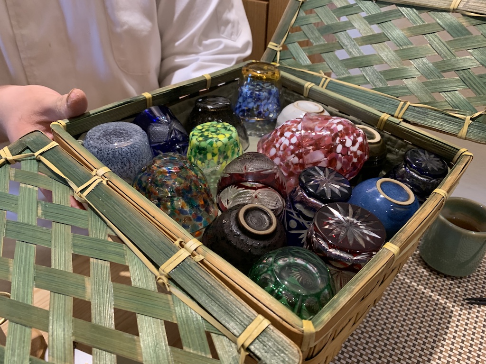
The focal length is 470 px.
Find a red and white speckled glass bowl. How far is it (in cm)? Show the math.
Pixel: (315, 146)
Endpoints: (257, 147), (367, 144)
Size in the image = sqrt((367 - 257)**2 + (147 - 144)**2) = 110 px
True size ~ 10.2 cm
Distance from the camera = focal length * true size / size in the image = 470 * 10.2 / 110 = 43.6 cm
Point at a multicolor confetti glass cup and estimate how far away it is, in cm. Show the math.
Pixel: (178, 190)
Endpoints: (149, 163), (210, 222)
Size in the image = sqrt((210 - 149)**2 + (222 - 163)**2) = 85 px
True size ~ 6.9 cm
Distance from the camera = focal length * true size / size in the image = 470 * 6.9 / 85 = 38.2 cm
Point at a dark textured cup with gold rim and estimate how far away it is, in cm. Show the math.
Pixel: (244, 235)
Endpoints: (202, 242), (282, 227)
Size in the image = sqrt((282 - 202)**2 + (242 - 227)**2) = 81 px
True size ~ 5.8 cm
Distance from the camera = focal length * true size / size in the image = 470 * 5.8 / 81 = 33.7 cm
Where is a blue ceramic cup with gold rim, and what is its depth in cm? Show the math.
Pixel: (386, 202)
Endpoints: (356, 186), (411, 215)
Size in the image = sqrt((411 - 356)**2 + (215 - 186)**2) = 62 px
True size ~ 5.1 cm
Distance from the camera = focal length * true size / size in the image = 470 * 5.1 / 62 = 38.7 cm
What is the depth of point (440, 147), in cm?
44.1
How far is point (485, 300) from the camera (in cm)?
45.7
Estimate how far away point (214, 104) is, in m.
0.482
